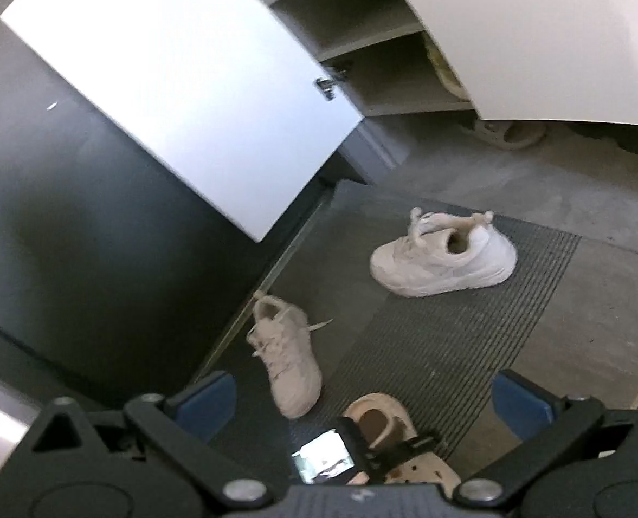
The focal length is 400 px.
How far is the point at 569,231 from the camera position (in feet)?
1.927

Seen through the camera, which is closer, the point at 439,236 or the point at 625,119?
the point at 625,119

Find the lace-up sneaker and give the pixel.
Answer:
[287, 357]

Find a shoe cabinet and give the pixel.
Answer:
(374, 51)

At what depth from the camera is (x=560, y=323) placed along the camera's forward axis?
51.4 cm

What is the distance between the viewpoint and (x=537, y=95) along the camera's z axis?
497 mm

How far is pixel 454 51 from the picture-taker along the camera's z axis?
53.4 centimetres

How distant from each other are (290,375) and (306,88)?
0.608 metres

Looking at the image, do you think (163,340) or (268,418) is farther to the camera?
(163,340)

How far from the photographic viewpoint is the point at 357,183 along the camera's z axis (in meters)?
1.082

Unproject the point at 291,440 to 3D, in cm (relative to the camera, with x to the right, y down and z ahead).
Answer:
(-5.9, 35.1, 73.7)

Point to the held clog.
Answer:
[377,420]

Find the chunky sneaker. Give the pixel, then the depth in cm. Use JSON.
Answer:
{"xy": [444, 260], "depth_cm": 62.7}

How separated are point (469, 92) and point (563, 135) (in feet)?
0.938

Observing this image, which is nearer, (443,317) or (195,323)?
(443,317)

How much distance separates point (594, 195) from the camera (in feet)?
1.917

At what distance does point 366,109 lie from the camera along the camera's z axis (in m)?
0.918

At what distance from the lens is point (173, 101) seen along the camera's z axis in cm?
72.9

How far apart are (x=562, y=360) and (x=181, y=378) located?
983 millimetres

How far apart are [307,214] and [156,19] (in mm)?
680

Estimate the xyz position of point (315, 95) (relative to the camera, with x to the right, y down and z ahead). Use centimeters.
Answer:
(-1.5, -36.9, 86.5)
